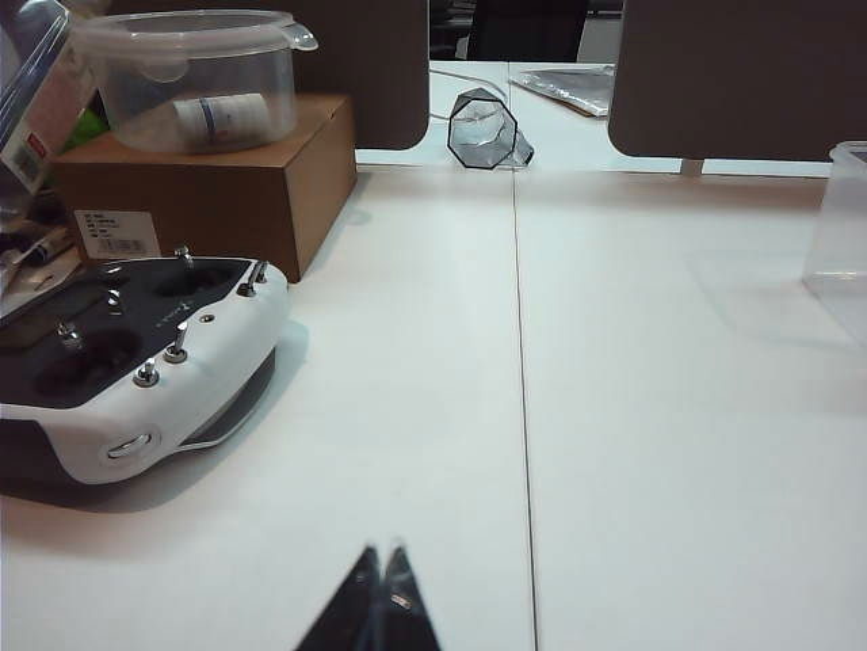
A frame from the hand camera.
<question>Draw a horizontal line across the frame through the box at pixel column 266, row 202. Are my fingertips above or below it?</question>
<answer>In the frame, the fingertips are below the box at pixel column 266, row 202.</answer>
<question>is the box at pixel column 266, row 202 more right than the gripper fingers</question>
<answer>no</answer>
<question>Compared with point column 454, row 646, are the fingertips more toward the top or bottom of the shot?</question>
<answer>The fingertips are closer to the top edge than point column 454, row 646.</answer>
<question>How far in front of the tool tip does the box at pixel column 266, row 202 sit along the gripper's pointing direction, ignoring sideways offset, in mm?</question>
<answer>It's 270 millimetres.</answer>
